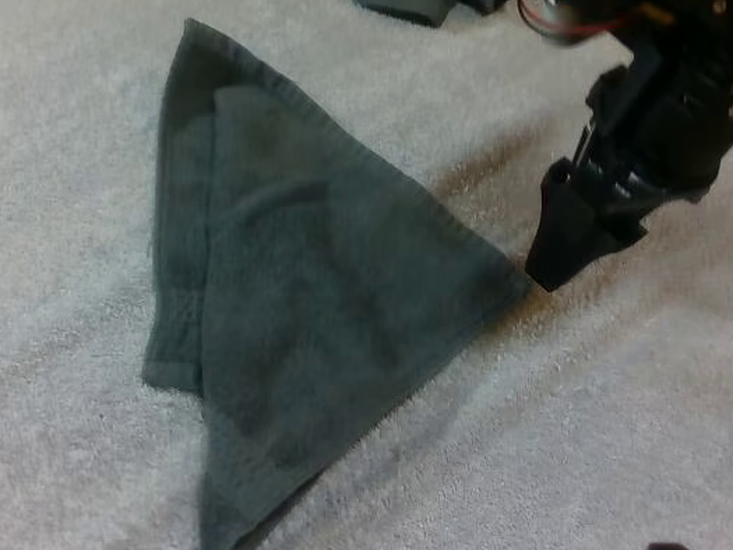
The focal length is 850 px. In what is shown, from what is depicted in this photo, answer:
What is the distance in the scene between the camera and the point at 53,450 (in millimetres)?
405

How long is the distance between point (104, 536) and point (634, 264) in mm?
340

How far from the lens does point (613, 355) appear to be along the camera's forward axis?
480mm

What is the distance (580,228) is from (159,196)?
24.5 centimetres

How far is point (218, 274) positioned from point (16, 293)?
104 millimetres

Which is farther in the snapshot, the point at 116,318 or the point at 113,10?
the point at 113,10

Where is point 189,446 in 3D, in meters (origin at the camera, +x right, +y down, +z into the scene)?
(-0.086, 0.083, 0.414)

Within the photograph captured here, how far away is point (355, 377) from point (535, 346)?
0.349ft

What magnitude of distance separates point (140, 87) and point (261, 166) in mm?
106

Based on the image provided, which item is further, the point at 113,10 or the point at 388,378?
the point at 113,10

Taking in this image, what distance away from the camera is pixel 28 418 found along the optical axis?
0.41m

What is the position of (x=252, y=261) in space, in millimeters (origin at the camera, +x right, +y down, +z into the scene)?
(-65, -8, 484)

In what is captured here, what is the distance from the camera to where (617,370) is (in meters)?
0.47

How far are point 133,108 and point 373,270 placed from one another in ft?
0.63

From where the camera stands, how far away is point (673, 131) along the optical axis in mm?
357

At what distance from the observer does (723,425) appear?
461 mm

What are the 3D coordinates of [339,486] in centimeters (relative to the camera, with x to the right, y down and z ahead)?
(-1.3, 10.2, 41.1)

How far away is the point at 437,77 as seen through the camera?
609 mm

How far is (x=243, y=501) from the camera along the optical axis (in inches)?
15.64

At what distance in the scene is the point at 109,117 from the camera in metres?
0.54
